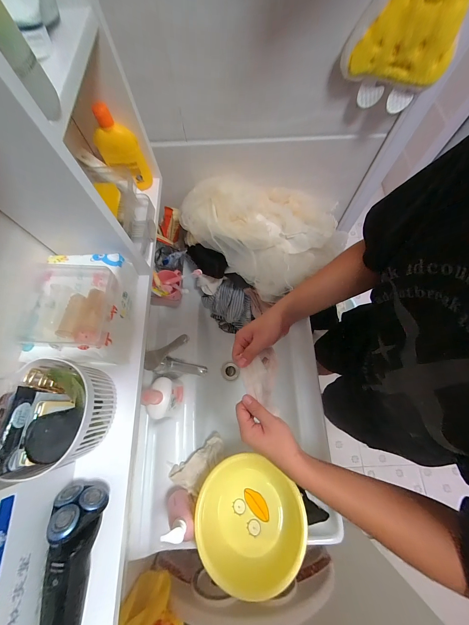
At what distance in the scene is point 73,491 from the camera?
27.5 centimetres

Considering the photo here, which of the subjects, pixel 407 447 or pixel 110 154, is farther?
pixel 407 447

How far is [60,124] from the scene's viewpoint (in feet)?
0.710

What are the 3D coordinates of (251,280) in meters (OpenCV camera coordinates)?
(0.044, -0.082, 0.612)

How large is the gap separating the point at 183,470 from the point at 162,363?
0.283 m

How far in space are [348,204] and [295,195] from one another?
0.161 m

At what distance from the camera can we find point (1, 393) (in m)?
0.257

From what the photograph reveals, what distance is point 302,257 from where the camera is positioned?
1.886ft

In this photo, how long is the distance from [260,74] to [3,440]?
0.607 metres

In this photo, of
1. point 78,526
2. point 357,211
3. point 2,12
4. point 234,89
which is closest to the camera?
point 2,12

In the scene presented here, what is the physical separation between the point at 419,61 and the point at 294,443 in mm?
608

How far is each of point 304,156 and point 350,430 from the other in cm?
79.5

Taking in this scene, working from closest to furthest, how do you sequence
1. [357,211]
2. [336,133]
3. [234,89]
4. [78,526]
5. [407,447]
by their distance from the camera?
[78,526] → [234,89] → [336,133] → [407,447] → [357,211]

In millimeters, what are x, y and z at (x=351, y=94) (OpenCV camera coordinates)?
(209, -392, 424)

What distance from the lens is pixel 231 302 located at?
2.363 feet

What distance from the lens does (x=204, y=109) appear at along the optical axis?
1.476 ft

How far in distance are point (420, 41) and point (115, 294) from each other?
0.556 meters

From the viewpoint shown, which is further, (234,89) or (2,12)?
(234,89)

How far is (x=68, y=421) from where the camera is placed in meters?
0.270

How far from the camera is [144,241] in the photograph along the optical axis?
420mm

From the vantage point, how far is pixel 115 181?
16.19 inches

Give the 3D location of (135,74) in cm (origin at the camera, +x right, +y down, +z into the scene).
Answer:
(-16.6, -39.7, 39.4)

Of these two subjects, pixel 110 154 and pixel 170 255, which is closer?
pixel 110 154
